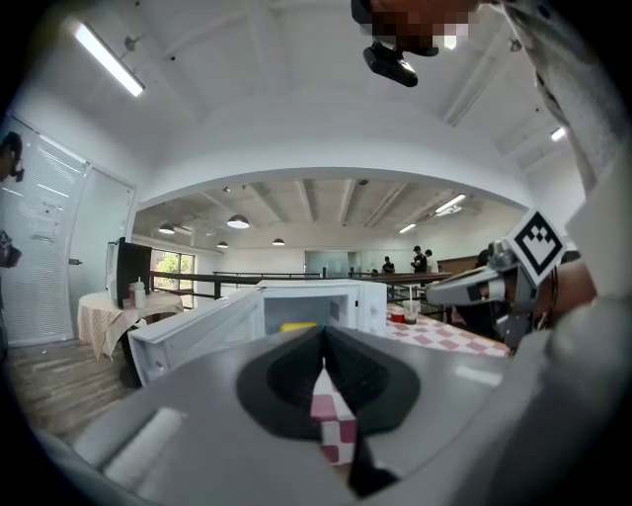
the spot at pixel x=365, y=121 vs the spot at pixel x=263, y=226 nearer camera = The spot at pixel x=365, y=121
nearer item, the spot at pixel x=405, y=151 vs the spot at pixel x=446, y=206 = The spot at pixel x=405, y=151
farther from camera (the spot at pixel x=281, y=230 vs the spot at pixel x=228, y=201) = The spot at pixel x=281, y=230
